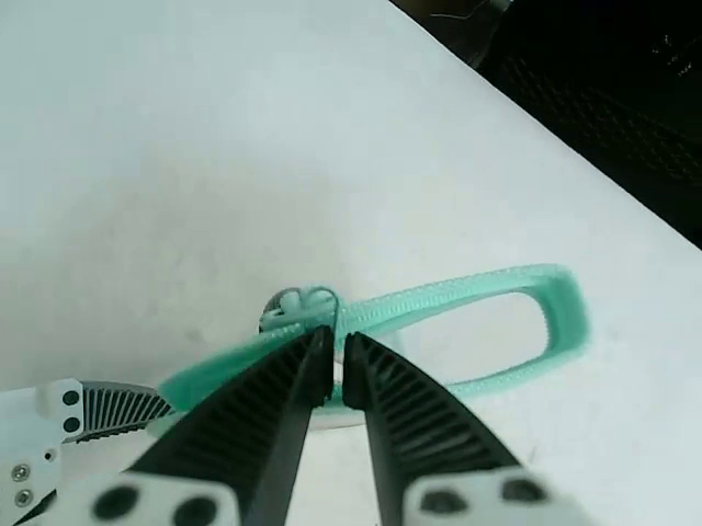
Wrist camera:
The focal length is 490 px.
The point at [523, 452] and the white bench at [166, 132]: distance, in centimeters? Roughly is fine. Tell me briefly.

About 34 cm apart.

Of the two, the white bench at [166, 132] and the point at [437, 53], which one is farther back? Tell me briefly.

The point at [437, 53] is deeper.

What's the camera's distance to the point at [92, 157], in centimeters? Roughly is fine. Tell me briefly.

Depth: 34 cm.

What's the 3D distance the point at [188, 299] to the point at [47, 53], in centimeters? Roughly is fine. Tell me briefly.

Straight line: 21 cm.

Can you measure the point at [90, 213] to the point at [657, 283], in centimeters? Roughly is fine. Tell me briefly.

They're about 43 cm apart.

How far is the point at [90, 213] from where the picture was taken, in centimeters? Roughly is fine. Tell me briefly.

About 33 cm.

From this vantage point, how far off is the point at [47, 53], in centimeters? Roughly is fine. Tell me briefly.

Roughly 35 cm.

Say the depth of the point at [657, 283]. Measure in centimeters. Roughly is fine. Tell me briefly.

It's about 40 cm away.

